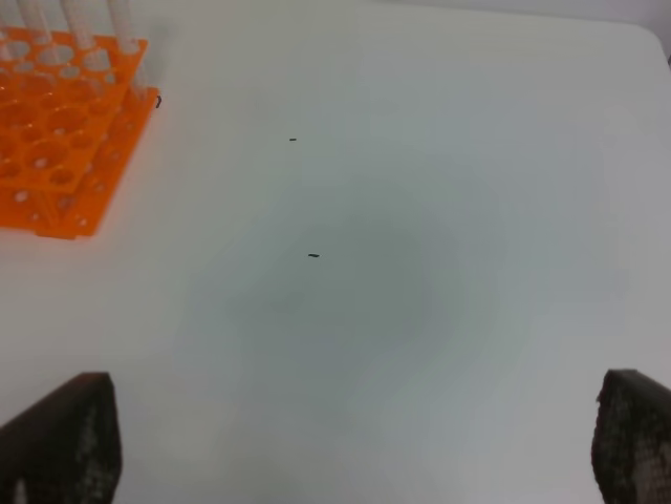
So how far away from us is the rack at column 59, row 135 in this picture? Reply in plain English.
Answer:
Looking through the camera, the rack at column 59, row 135 is about 45.7 cm away.
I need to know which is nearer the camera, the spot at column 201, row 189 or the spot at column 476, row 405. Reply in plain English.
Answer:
Out of the spot at column 201, row 189 and the spot at column 476, row 405, closest to the camera is the spot at column 476, row 405.
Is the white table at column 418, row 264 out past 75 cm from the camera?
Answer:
no
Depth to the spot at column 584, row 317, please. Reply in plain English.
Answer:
Relative to the camera, the spot at column 584, row 317 sits at a depth of 43.5 cm.
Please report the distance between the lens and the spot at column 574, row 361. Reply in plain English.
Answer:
Looking through the camera, the spot at column 574, row 361 is about 41.2 cm away.
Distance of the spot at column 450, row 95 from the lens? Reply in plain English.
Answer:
In this image, the depth of the spot at column 450, row 95 is roughly 58.8 cm.
